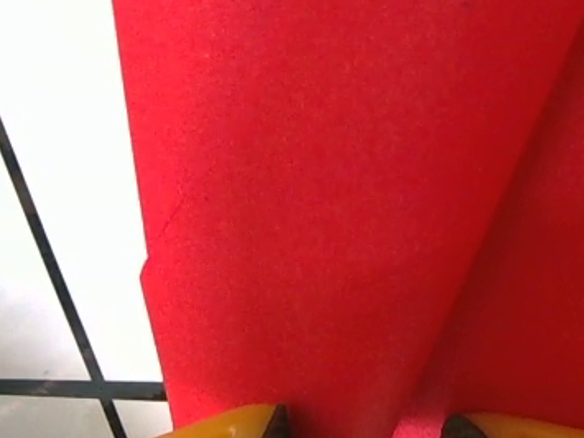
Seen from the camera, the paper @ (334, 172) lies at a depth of 3 inches.
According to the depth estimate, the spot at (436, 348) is 3 inches from the camera.
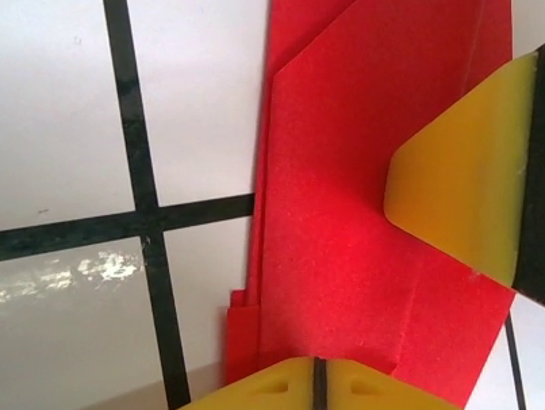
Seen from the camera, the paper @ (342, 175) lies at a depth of 4 inches.
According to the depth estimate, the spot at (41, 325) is 3 inches from the camera.
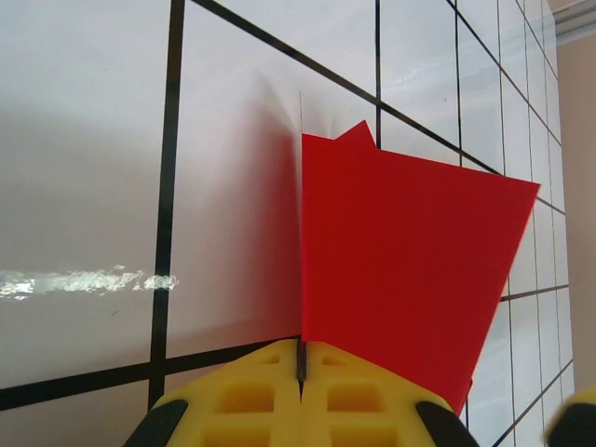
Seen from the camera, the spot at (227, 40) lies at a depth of 4 inches.
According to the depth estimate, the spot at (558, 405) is 16 inches from the camera.
